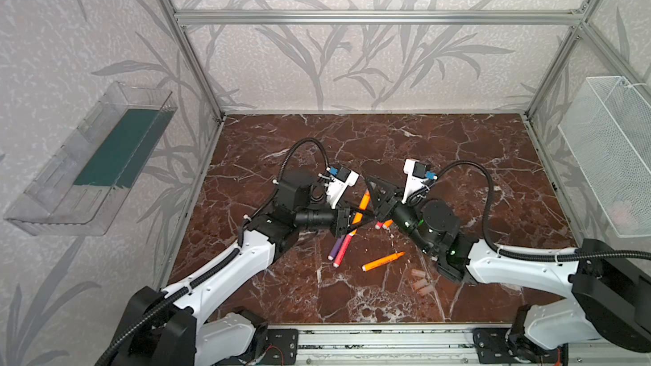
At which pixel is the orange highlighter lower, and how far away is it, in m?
(374, 263), 0.878 m
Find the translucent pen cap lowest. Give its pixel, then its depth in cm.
(421, 284), 84.0 cm
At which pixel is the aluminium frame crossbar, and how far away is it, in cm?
(183, 18), 95.6 cm
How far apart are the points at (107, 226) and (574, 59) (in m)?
1.293
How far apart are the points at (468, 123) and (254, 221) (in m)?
0.876
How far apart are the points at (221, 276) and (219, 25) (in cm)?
79.3
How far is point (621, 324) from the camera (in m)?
0.426
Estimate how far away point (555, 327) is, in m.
0.567
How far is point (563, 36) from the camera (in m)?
1.040
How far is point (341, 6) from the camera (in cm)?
96.5
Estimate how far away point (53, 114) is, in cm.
61.4
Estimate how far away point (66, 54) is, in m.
0.639
